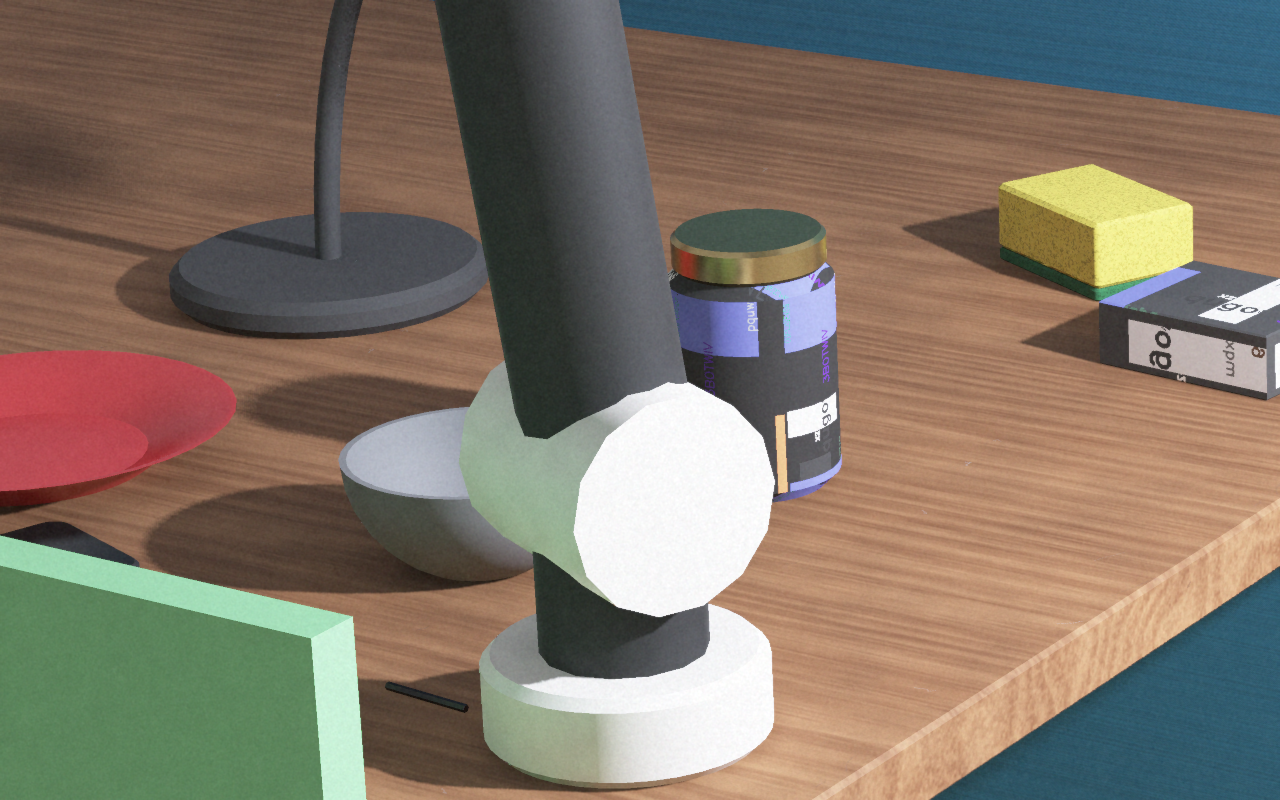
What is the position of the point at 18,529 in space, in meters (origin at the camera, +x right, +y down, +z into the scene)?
(-0.258, 0.054, 1.996)

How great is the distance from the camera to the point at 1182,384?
2.122 metres

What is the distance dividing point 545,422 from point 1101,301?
1.620 ft

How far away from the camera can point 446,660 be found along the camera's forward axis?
1.859 m

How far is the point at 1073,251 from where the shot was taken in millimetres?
2245

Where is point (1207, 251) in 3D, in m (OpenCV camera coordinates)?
(0.271, -0.071, 2.301)

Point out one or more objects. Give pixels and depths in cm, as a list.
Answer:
- sponge (1093, 230): 222.6 cm

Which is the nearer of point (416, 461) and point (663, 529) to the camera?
point (663, 529)

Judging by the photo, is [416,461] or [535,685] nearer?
[535,685]

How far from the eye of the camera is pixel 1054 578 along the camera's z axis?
1.909 m

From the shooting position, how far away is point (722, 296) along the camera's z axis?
1974mm

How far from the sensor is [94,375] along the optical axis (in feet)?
7.094

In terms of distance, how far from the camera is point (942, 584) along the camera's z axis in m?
1.909

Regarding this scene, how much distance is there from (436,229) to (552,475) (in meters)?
0.641

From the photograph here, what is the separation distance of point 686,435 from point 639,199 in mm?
86

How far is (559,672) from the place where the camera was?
1.750 metres

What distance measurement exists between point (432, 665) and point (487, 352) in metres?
0.377

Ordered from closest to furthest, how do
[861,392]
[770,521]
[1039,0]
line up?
[770,521]
[861,392]
[1039,0]
